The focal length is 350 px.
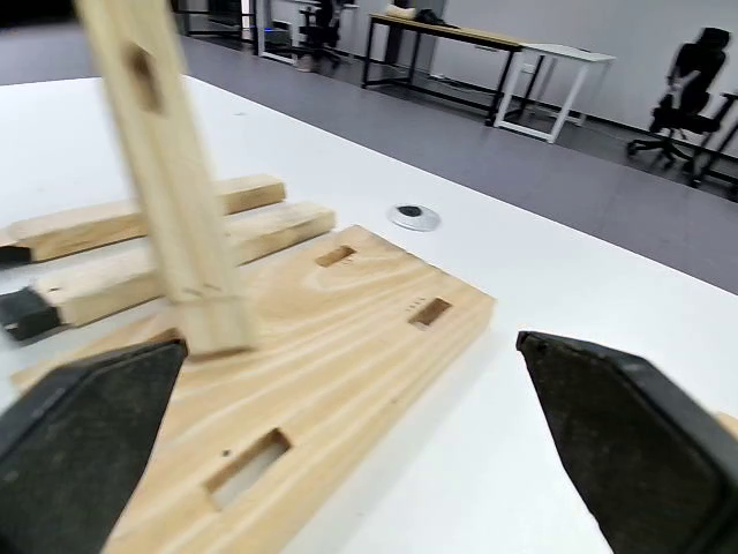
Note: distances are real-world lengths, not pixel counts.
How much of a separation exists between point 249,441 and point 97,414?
0.314 ft

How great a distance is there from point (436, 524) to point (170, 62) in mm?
249

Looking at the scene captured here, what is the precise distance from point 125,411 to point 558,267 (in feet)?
1.242

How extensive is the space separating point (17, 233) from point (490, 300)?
34.8 cm

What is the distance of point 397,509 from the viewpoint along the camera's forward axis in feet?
0.557

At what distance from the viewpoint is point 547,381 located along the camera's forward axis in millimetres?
86

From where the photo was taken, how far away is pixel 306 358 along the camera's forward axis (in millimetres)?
189

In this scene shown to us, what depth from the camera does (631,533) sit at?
2.37 inches

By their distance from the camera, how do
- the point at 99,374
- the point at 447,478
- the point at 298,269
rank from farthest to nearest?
the point at 298,269 → the point at 447,478 → the point at 99,374

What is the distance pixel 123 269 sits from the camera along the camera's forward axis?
0.236m

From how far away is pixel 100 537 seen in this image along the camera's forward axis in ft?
0.214

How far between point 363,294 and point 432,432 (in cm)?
9.5

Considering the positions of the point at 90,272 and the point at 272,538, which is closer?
the point at 272,538

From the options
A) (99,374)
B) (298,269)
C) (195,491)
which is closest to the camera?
(99,374)

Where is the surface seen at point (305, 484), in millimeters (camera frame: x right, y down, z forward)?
(-26, 75, 145)

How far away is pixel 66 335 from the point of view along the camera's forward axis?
0.711 feet

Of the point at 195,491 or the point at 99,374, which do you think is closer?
the point at 99,374

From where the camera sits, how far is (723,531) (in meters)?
0.044

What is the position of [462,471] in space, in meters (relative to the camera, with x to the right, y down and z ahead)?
(0.051, 0.089, 0.187)

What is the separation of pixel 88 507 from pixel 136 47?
0.602ft

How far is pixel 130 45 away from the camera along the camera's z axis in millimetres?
153

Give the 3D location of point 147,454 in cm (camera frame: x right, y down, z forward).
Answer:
(-5.0, 3.4, 8.0)

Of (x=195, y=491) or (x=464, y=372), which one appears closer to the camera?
(x=195, y=491)
